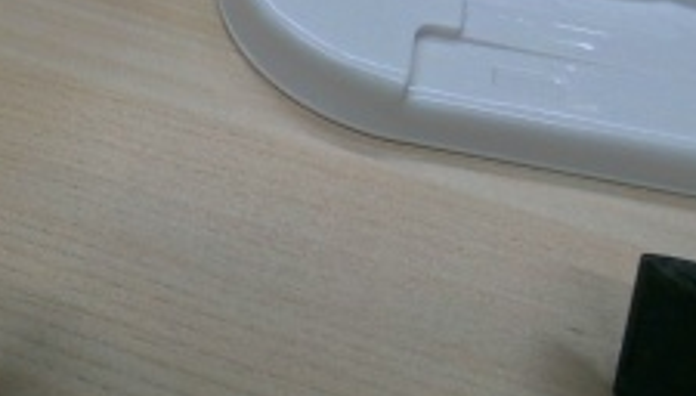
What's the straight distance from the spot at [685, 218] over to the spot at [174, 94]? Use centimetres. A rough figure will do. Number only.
9

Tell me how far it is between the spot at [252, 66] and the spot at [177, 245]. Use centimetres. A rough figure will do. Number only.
4

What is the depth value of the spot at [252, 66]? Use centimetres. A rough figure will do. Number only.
13

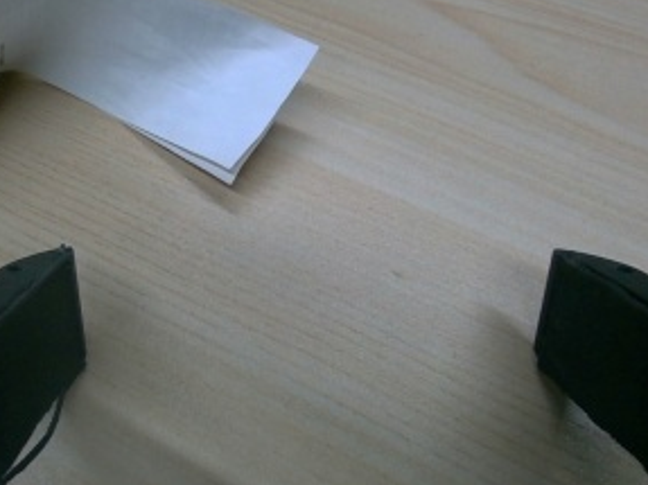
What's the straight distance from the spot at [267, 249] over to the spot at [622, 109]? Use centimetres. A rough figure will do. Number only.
10

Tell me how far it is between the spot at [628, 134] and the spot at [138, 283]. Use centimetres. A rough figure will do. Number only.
13

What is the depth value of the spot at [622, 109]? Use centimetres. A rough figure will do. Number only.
14

